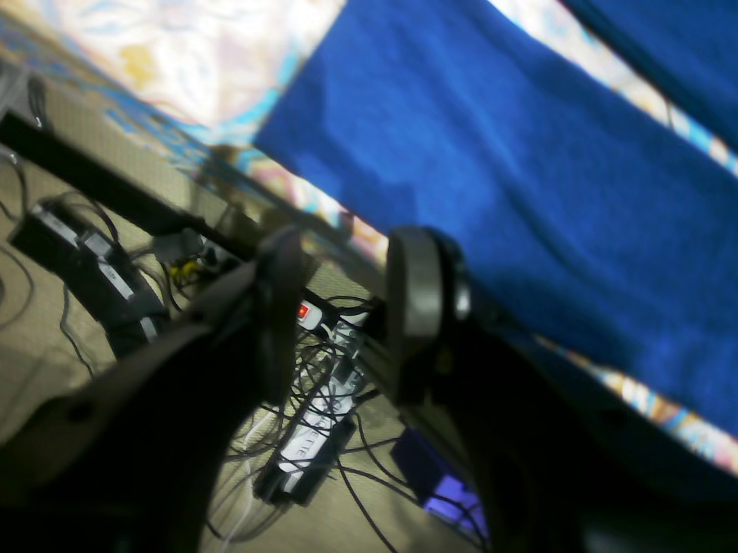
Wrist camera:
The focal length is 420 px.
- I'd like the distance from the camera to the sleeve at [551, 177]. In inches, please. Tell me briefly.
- Roughly 7.4 inches from the viewpoint.
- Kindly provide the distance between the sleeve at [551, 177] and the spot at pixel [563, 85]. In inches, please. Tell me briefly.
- That's roughly 1.6 inches.
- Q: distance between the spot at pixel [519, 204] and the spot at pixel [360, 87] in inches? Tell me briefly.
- Approximately 3.3 inches.
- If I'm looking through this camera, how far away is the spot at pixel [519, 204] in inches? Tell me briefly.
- Somewhere near 7.3 inches.
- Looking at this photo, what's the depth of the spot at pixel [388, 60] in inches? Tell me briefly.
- I'd estimate 6.6 inches.
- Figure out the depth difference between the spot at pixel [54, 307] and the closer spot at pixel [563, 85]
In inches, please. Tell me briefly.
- It's 24.6 inches farther away.
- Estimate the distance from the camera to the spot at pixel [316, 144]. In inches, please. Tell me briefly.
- Roughly 6.4 inches from the viewpoint.
